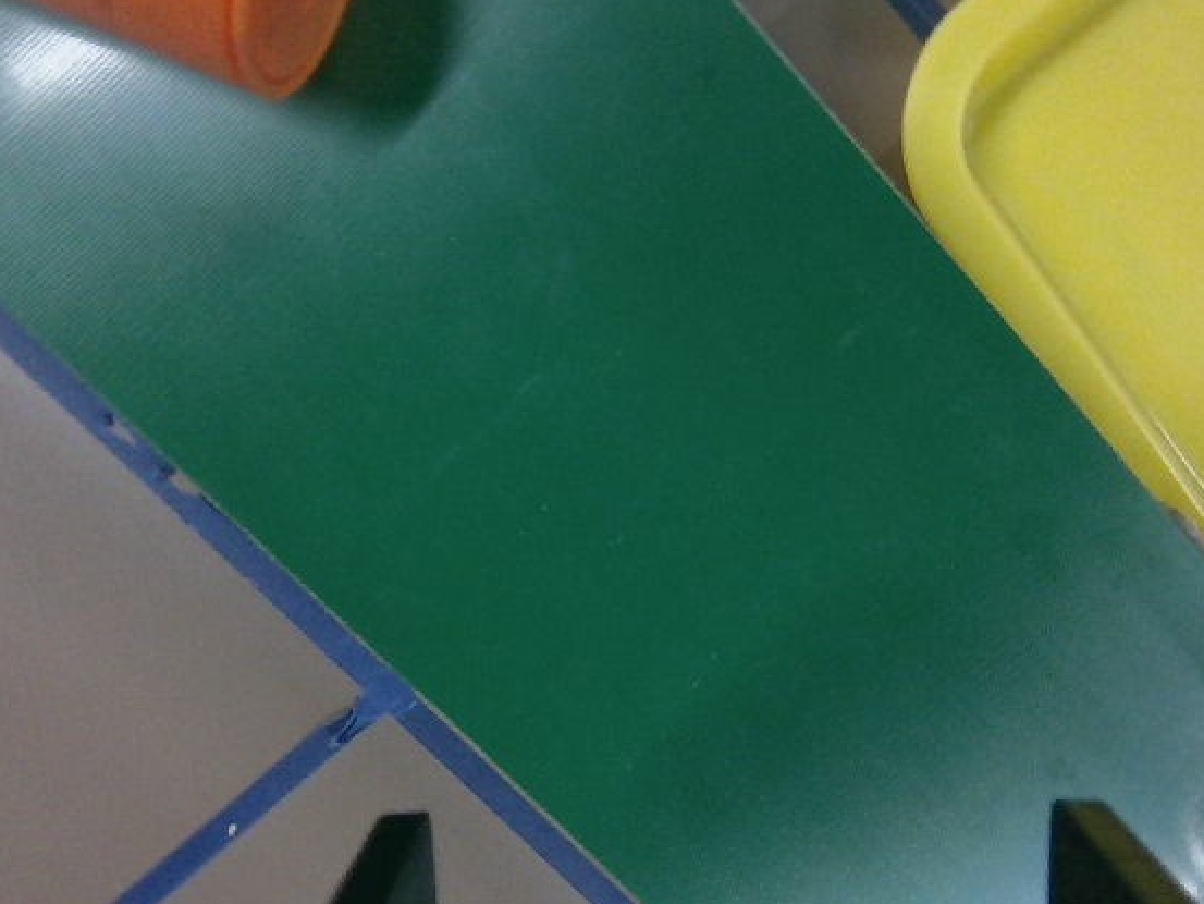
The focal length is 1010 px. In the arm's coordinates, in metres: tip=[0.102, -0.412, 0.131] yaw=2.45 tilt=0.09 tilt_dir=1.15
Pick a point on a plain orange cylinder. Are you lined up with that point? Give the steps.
Plain orange cylinder: pixel (247, 11)
Where the gripper would land: (707, 674)
Error right in the picture ~ -0.078 m
Error up in the picture ~ 0.132 m
Picture right, in the arm's axes = (cos(yaw), sin(yaw)) = (cos(2.45), sin(2.45)) = (-0.770, 0.638)
Picture up, in the arm's axes = (-sin(yaw), cos(yaw)) = (-0.638, -0.770)
Move = error right * picture right + error up * picture up = -0.078 * (-0.770, 0.638) + 0.132 * (-0.638, -0.770) = (-0.024, -0.151) m
Goal = tip + move = (0.102, -0.412) + (-0.024, -0.151) = (0.078, -0.563) m
Length of the move = sqrt((-0.024)**2 + (-0.151)**2) = 0.153 m
Lined up (within 0.02 m)? 0.153 >= 0.02, so no
